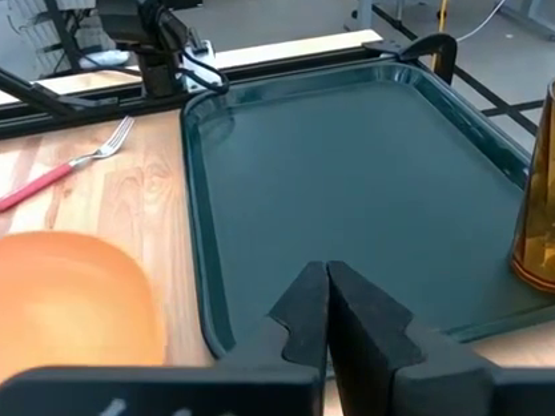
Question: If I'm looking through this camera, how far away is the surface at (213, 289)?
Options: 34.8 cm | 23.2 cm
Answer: 34.8 cm

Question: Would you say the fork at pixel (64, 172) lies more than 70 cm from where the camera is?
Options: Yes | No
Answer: No

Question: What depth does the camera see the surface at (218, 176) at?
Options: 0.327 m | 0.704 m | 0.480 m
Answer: 0.480 m

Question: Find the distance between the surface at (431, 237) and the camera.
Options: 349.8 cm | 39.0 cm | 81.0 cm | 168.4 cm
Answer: 39.0 cm

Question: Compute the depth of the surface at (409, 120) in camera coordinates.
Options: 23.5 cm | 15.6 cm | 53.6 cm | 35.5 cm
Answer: 53.6 cm

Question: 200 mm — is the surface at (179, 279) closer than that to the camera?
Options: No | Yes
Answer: No

